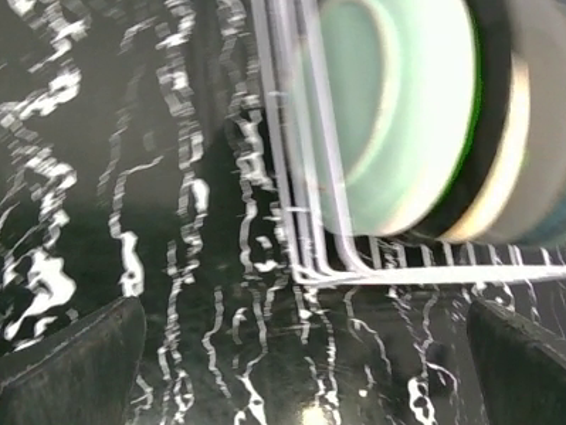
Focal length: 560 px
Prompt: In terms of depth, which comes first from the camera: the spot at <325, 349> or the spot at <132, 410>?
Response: The spot at <132, 410>.

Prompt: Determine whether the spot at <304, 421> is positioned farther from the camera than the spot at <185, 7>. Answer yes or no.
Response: No.

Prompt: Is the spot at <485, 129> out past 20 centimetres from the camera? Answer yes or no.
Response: Yes.

